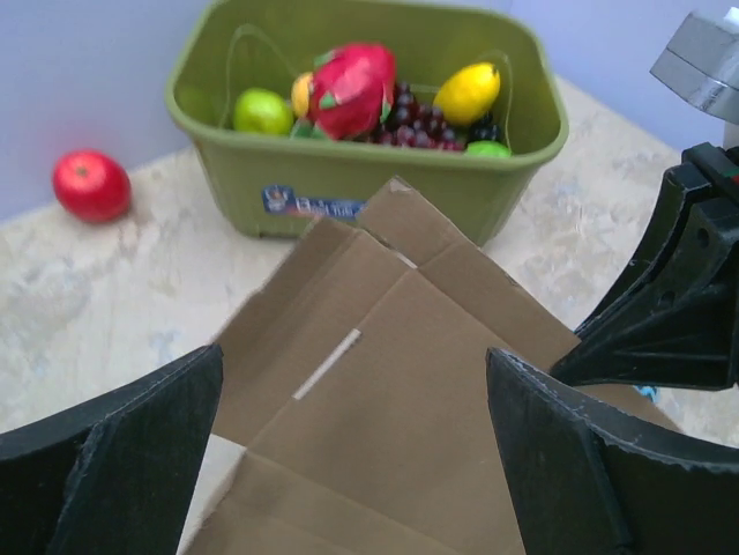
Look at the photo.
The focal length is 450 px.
Prompt: which is closer to the gripper's fingertips, the box at column 355, row 398 or the green basket at column 270, row 182? give the object's name.
Response: The box

Prompt: As pictured, are the gripper fingers to the right or the left of the blue label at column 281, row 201?
Response: Right

Prompt: When the blue label is moved over to the box at column 355, row 398, does it end up farther from the camera or closer to it?
Response: Closer

Prompt: To put the blue label at the box at column 355, row 398, which way in the frame must it move? Answer with up or down.
Response: Down

